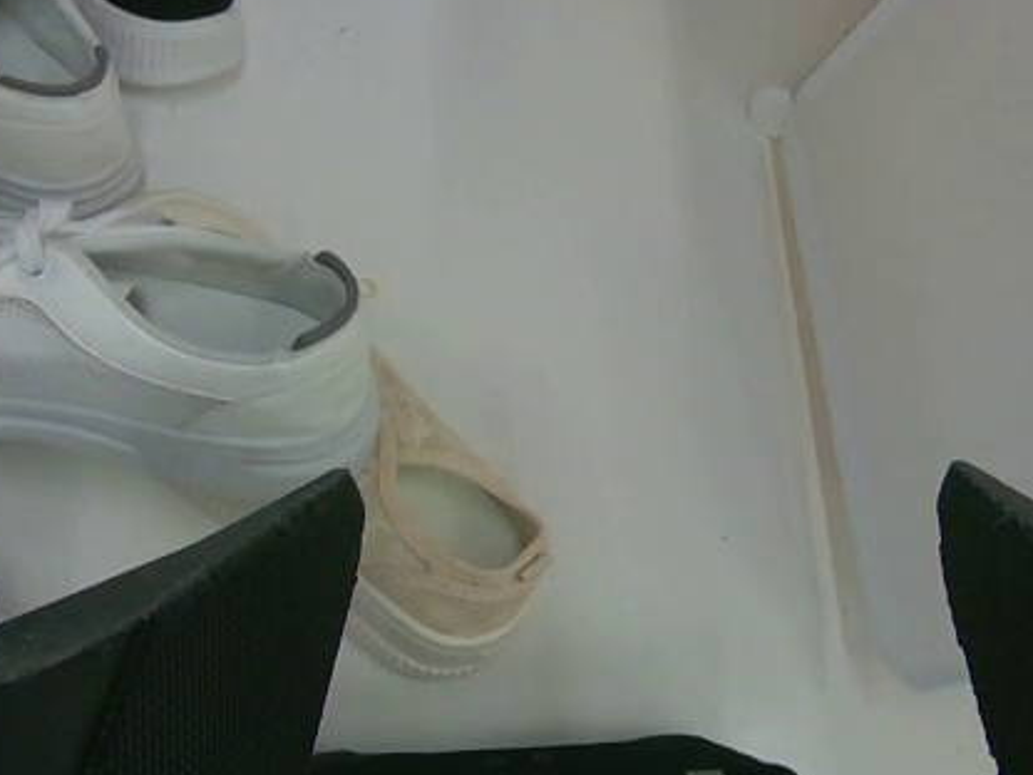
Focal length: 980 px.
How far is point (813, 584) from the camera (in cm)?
54.4
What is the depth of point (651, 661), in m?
0.477
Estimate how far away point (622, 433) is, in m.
0.527
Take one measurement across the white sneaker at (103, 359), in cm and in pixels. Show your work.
True size ≈ 8.2 cm
Endpoints: (91, 444), (127, 206)
Size in the image = sqrt((127 - 91)^2 + (444 - 206)^2) = 241 px
